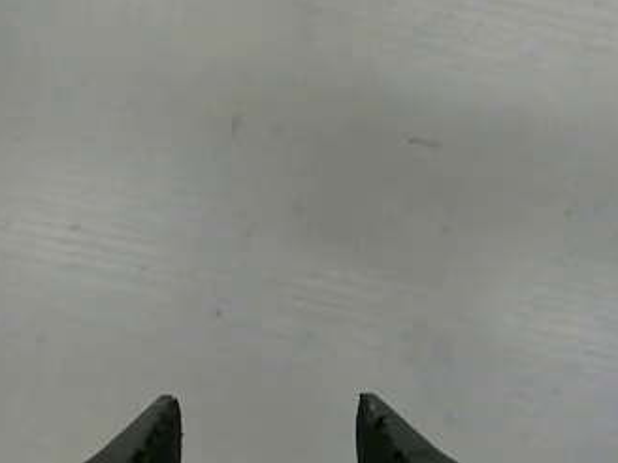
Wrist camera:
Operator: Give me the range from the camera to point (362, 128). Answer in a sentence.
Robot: I'd say 25 cm.
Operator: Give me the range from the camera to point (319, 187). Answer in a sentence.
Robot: I'd say 25 cm.
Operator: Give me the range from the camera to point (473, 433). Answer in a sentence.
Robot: I'd say 26 cm.
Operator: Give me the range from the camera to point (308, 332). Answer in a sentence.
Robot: I'd say 26 cm.
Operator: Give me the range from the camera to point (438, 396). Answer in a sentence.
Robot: I'd say 26 cm.
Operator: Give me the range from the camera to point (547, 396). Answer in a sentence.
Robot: I'd say 26 cm.
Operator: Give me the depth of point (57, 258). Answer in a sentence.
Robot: It's about 27 cm away.
